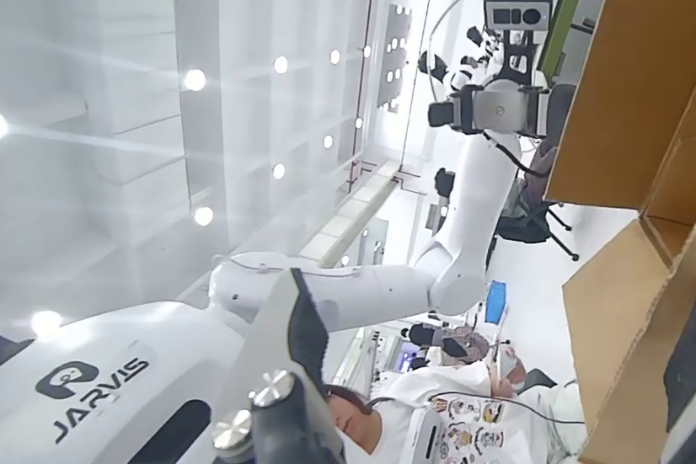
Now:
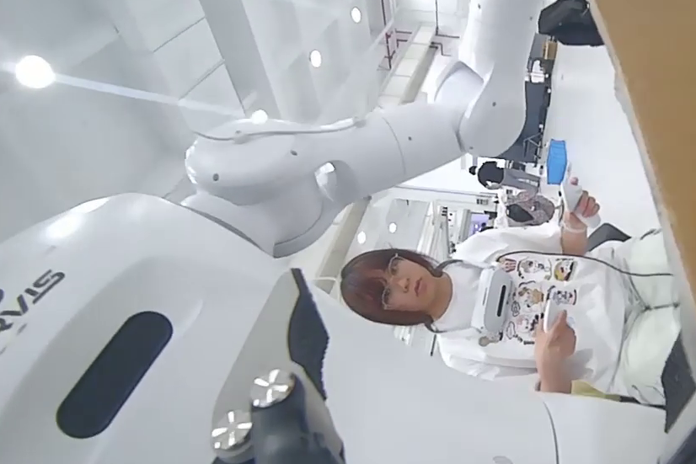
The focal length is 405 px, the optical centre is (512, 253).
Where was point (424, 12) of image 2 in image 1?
[391, 150]
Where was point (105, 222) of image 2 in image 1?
[166, 325]
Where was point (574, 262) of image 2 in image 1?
[501, 404]
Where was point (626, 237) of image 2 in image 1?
[552, 383]
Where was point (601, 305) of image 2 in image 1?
[525, 448]
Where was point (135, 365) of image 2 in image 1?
[184, 439]
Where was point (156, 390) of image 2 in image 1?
[196, 461]
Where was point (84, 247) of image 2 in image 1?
[156, 343]
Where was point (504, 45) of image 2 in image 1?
[471, 236]
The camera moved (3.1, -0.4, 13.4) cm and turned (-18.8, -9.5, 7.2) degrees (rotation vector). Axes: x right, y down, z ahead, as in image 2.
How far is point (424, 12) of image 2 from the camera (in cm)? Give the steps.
Match in image 1: (391, 150)
Lens distortion: small
Corrected for the turn = (391, 150) rotated by (18.8, 9.5, -7.2) degrees = (428, 12)
Parallax in x = 428 - 424 = 4 px, too small to triangulate
Estimated depth ≈ 633.0 cm
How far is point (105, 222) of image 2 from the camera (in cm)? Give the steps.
Match in image 1: (166, 325)
Lens distortion: too large to triangulate
Estimated depth ≈ 24.6 cm
